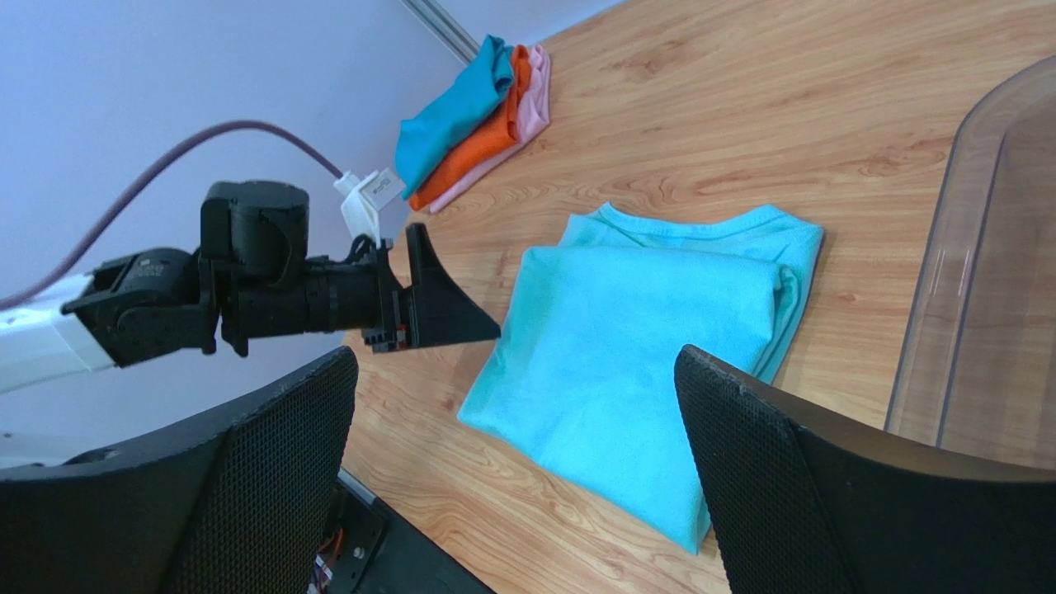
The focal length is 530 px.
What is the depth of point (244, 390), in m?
0.81
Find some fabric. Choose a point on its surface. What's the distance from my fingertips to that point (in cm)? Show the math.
Where the fingertips would meet: pixel (519, 356), depth ≈ 14.9 cm
Fabric: pixel (647, 285), depth ≈ 39.8 cm
Ahead = object depth - fingertip depth = 39.8 - 14.9 = 24.9 cm
Right of the fingertips ≈ 9.5 cm
Down from the fingertips ≈ -2.4 cm
Straight-line distance = √(ahead² + right² + down²) = √(24.9² + 9.5² + (-2.4)²) = 26.8 cm
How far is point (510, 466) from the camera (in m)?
0.45
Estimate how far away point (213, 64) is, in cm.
77.5
